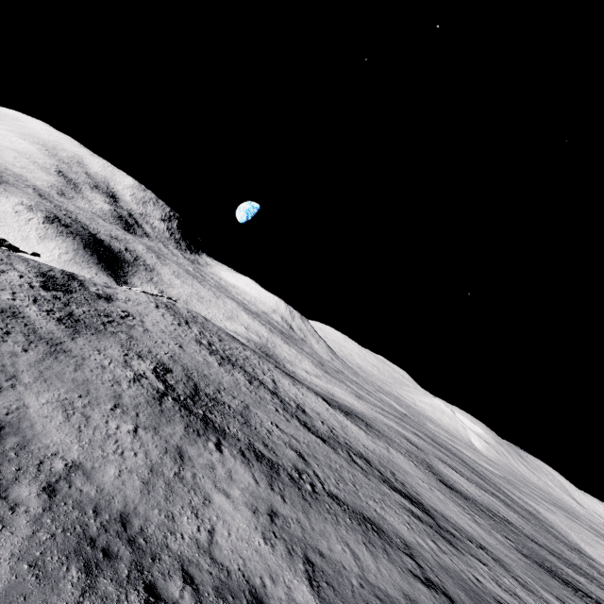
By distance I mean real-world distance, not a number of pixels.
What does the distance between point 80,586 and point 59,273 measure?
30.3m

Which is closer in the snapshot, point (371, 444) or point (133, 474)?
point (133, 474)

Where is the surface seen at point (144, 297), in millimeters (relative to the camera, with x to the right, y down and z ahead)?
(-21333, -577, 41000)

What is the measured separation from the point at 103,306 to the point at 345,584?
27.0 meters

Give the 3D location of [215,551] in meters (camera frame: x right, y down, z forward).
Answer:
(-2.48, 7.17, 8.68)

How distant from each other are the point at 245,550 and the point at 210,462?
14.4ft

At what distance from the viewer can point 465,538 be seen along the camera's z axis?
78.1ft

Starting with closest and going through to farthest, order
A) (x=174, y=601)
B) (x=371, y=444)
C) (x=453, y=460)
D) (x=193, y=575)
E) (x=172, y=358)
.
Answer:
(x=174, y=601) → (x=193, y=575) → (x=172, y=358) → (x=371, y=444) → (x=453, y=460)

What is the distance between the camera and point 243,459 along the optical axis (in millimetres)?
14938

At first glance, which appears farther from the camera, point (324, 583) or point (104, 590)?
point (324, 583)

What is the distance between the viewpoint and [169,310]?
41.9 meters

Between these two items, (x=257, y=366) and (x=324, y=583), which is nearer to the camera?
(x=324, y=583)

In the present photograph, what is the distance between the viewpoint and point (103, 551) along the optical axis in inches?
270

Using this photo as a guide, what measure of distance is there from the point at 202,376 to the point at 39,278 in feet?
48.7

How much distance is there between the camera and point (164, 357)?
2389 cm

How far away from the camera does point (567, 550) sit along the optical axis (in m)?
52.5

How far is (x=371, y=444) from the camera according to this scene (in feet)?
125

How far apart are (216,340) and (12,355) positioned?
30050mm

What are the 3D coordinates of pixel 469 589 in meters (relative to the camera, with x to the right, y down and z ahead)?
(8.42, 14.44, 15.18)

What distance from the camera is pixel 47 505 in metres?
7.14

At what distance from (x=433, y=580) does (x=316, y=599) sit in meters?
8.66

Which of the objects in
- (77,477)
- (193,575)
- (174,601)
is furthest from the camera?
(77,477)

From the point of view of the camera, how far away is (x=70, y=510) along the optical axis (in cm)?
738
